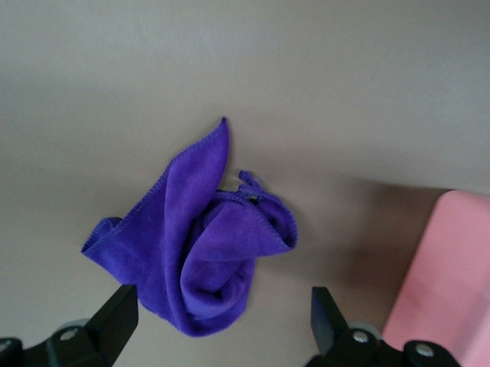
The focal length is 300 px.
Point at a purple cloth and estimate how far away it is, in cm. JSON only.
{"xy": [203, 245], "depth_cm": 24.1}
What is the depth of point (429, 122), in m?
0.25
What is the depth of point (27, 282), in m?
0.32
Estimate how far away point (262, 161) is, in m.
0.26
